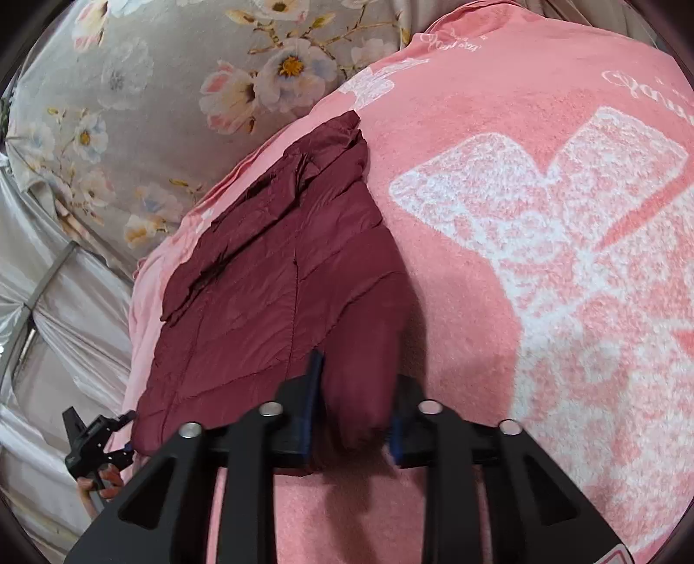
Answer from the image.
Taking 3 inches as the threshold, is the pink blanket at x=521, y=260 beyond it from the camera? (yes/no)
Yes

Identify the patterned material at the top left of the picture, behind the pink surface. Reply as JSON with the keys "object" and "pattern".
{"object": "fabric", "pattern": "floral"}

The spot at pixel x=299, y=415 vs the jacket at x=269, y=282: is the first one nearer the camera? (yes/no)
Yes

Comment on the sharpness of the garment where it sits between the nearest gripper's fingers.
Slightly blurred, likely from motion

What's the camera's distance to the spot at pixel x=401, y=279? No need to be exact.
5 inches

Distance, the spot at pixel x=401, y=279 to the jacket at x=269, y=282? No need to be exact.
5 inches

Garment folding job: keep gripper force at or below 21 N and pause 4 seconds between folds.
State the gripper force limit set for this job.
21 N

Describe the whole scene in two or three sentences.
A dark red quilted garment, apparently a jacket, lies on a pink blanket with white patterns, with floral fabric behind it. A black two-fingered gripper reaches in from the bottom and holds part of the garment. At the lower left, a hand holds another black gripper near the garment's edge.

